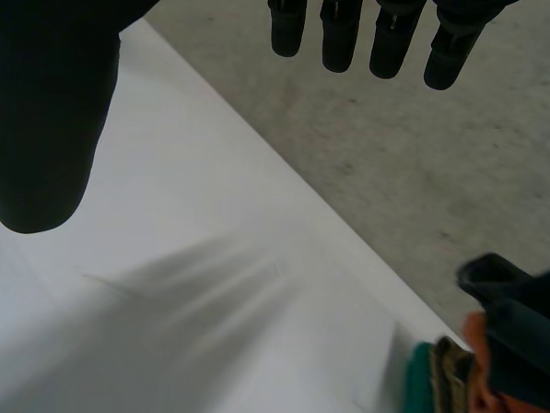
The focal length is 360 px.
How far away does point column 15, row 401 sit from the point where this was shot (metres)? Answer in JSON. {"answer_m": 0.149}
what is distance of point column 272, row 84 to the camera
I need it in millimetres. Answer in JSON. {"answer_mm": 706}
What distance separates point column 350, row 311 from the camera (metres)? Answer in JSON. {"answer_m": 0.411}
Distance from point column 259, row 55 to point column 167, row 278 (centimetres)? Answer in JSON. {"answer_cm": 57.3}
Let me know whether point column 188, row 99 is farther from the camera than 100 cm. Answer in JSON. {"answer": false}
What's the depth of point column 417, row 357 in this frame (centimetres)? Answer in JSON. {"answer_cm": 37.8}
